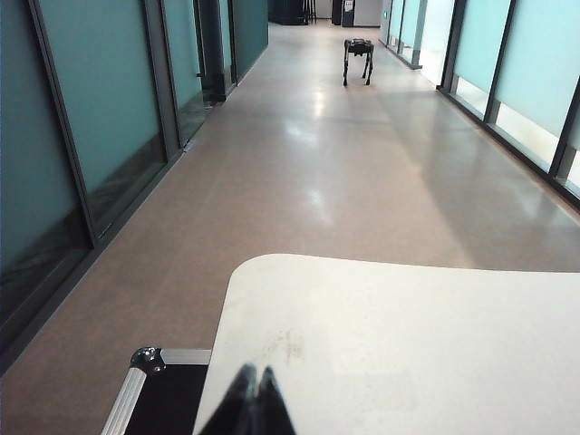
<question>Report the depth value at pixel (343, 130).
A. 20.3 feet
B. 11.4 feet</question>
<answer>B.</answer>
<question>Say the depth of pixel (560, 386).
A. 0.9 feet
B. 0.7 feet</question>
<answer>A.</answer>
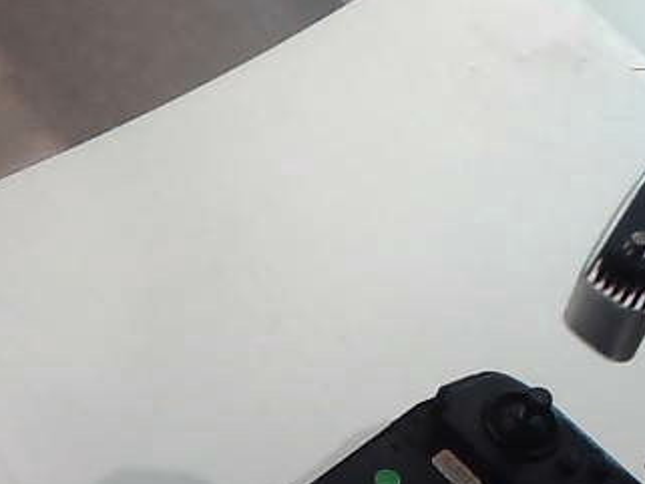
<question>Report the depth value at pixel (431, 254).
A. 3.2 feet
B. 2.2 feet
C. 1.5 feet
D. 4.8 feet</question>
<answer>C.</answer>
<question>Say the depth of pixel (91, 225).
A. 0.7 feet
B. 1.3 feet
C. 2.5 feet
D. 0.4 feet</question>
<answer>B.</answer>
